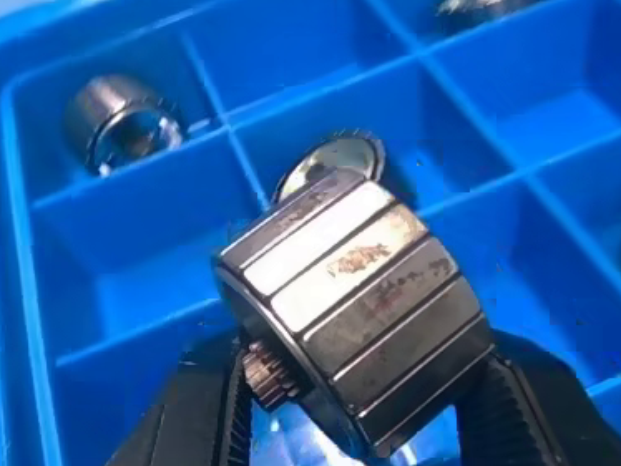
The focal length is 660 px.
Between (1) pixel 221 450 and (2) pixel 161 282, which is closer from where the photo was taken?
(1) pixel 221 450

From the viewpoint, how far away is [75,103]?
0.616 feet

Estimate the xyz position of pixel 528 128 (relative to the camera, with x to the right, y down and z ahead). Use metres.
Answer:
(0.064, -0.031, 0.198)

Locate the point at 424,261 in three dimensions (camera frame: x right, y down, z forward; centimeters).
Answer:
(1.4, 0.4, 8.4)

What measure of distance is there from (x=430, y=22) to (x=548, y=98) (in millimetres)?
47

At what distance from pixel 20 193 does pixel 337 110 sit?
0.270 feet

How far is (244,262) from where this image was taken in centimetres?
8.6

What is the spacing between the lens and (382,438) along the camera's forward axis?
82 mm

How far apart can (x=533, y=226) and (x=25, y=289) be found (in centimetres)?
11.1

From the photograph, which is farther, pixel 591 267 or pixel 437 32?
pixel 437 32

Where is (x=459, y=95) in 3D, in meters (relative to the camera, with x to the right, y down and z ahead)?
(0.037, -0.034, 0.168)

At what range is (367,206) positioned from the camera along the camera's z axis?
0.09 m

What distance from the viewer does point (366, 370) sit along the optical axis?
0.262ft

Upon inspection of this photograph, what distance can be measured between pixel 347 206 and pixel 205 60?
0.410 feet

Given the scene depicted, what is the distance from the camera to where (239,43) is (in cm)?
20.2

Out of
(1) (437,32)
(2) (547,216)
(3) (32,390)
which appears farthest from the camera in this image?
(1) (437,32)

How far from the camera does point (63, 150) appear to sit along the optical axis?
0.635 feet

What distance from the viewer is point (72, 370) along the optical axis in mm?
126

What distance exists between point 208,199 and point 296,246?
0.304ft

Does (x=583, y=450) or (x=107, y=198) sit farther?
(x=107, y=198)

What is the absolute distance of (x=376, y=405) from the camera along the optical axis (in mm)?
80

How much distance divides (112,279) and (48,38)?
7.0 cm

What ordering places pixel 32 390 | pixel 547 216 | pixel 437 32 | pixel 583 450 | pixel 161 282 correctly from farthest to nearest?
pixel 437 32
pixel 161 282
pixel 547 216
pixel 32 390
pixel 583 450
